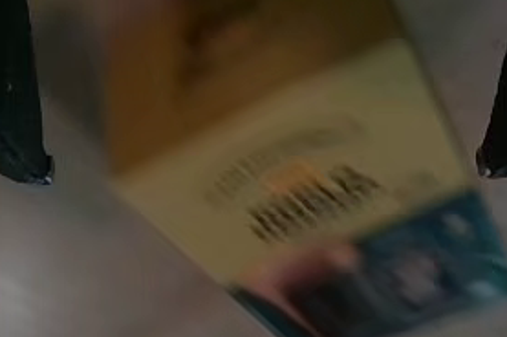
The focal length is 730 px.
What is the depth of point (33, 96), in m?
0.104
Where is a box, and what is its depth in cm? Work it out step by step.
Location: (279, 134)
Edges: (138, 208), (423, 78)
Span in pixels = √((423 − 138)² + (208 − 78)²) = 313 px
True span ≈ 8.3 cm
Distance from the camera = focal length × true span ÷ span in pixels = 730 × 8.3 ÷ 313 = 19.4 cm
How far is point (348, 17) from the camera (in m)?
0.179
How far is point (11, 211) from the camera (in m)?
0.300
